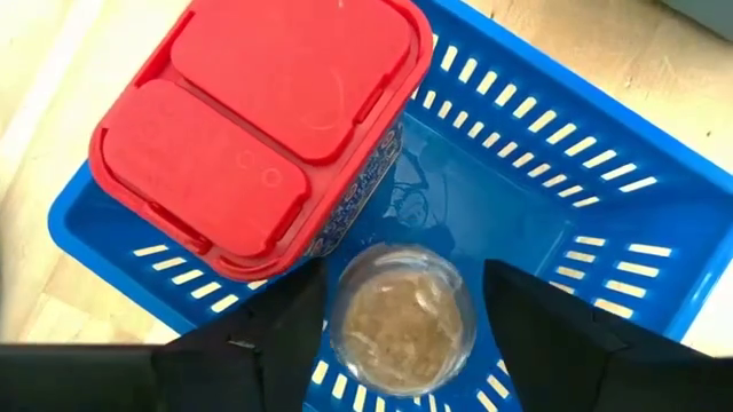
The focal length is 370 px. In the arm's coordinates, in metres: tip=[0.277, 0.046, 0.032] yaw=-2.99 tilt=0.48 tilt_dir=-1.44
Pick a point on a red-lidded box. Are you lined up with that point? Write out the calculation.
Red-lidded box: pixel (245, 148)
Spot straight below the gripper: (404, 274)
Error right in the image ≈ -0.033 m
Error up in the image ≈ 0.024 m
Image right, in the arm's axes = (cos(yaw), sin(yaw)) = (cos(-2.99), sin(-2.99)) = (-0.989, -0.151)
Image up, in the arm's axes = (-sin(yaw), cos(yaw)) = (0.151, -0.989)
Move = error right * image right + error up * image up = -0.033 * (-0.989, -0.151) + 0.024 * (0.151, -0.989) = (0.036, -0.019) m
Goal = tip + move = (0.277, 0.046) + (0.036, -0.019) = (0.313, 0.027) m
Distance to move = sqrt(0.036^2 + (-0.019)^2) = 0.041 m
Lined up (within 0.02 m)? 0.041 >= 0.02, so no
